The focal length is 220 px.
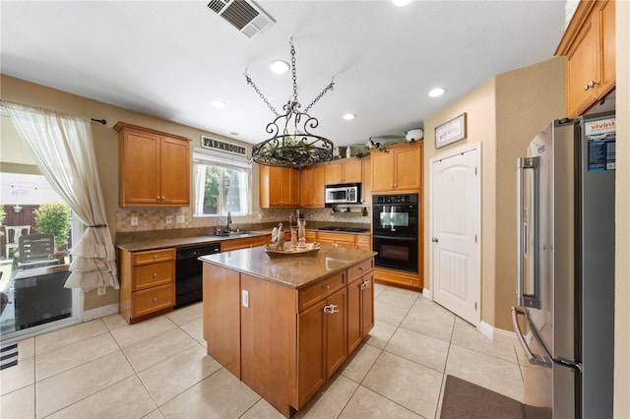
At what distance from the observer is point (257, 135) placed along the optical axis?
4066 mm

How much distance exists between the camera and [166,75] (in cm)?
223

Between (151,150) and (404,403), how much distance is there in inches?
151

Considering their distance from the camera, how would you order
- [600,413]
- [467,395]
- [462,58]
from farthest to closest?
1. [462,58]
2. [467,395]
3. [600,413]

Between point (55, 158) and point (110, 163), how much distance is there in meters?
0.48

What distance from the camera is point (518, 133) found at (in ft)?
7.09

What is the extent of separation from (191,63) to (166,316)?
2.90 metres

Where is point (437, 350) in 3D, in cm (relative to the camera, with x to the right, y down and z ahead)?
(118, 136, 214)

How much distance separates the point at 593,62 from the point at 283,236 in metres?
2.24

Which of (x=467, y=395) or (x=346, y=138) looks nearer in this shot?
(x=467, y=395)

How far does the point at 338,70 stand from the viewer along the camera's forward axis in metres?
2.16

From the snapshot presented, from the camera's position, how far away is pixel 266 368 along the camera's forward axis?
1.55 meters

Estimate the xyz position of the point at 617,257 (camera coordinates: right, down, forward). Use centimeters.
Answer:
(84, 13, 62)

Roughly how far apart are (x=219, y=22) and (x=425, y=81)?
202 centimetres

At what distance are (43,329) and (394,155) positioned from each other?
16.5 feet

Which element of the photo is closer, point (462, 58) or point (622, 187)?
point (622, 187)

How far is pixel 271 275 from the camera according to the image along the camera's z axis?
1493mm

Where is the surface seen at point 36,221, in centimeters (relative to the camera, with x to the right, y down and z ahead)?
(-313, 14, 251)

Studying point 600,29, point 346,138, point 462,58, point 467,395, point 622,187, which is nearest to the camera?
point 622,187

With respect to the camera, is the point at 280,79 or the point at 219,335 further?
the point at 280,79

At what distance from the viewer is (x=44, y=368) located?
1.88 meters

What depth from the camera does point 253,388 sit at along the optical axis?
1.65 meters

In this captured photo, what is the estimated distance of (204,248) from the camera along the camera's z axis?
3188 mm
